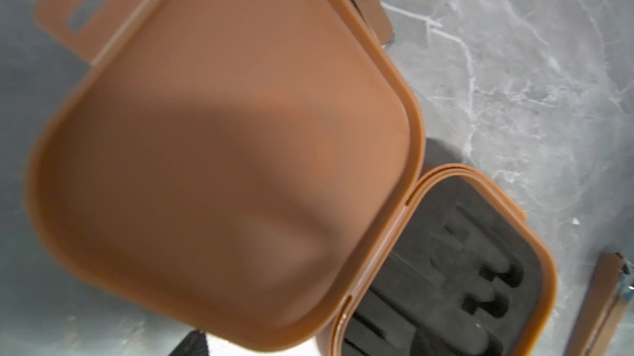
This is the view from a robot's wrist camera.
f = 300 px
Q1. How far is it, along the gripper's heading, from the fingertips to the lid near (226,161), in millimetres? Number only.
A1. 41

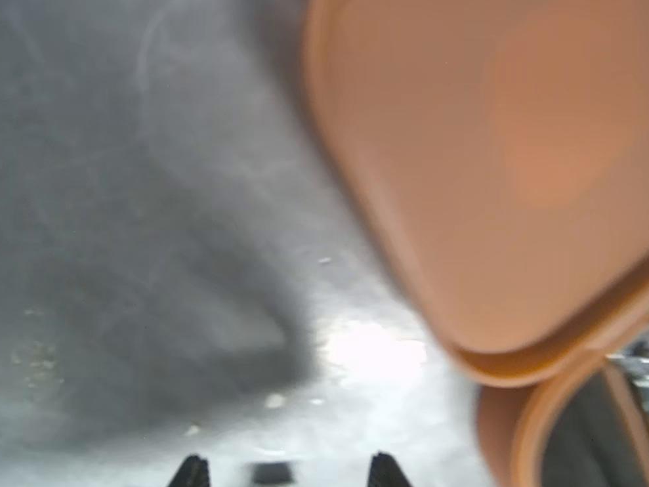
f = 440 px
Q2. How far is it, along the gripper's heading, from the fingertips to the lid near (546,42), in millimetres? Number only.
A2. 35

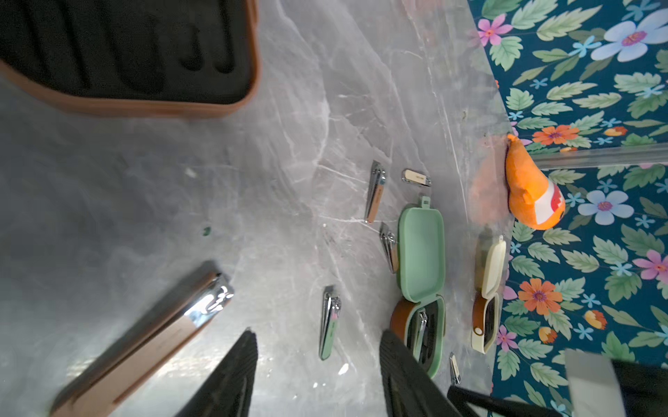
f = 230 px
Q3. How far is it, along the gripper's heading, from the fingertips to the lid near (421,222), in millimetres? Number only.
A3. 204

